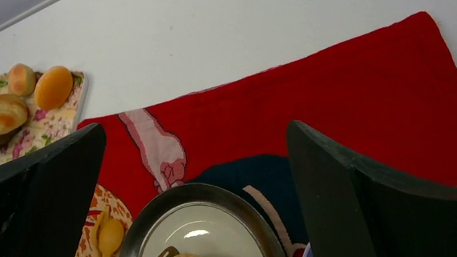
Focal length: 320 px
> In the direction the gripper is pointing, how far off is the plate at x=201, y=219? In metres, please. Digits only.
0.041
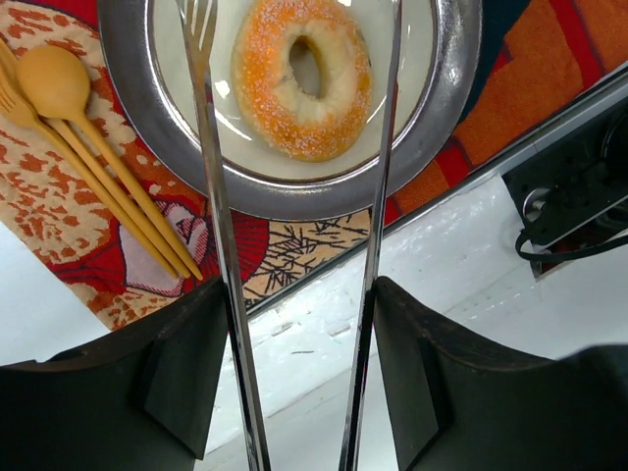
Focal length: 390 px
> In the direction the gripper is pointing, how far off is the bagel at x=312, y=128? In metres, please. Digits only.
0.112
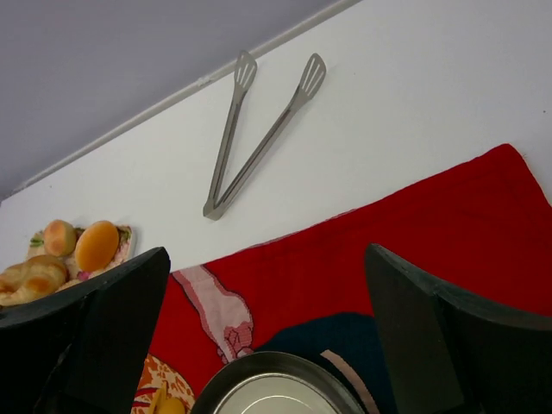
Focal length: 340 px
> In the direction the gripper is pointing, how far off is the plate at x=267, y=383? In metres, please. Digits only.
0.007
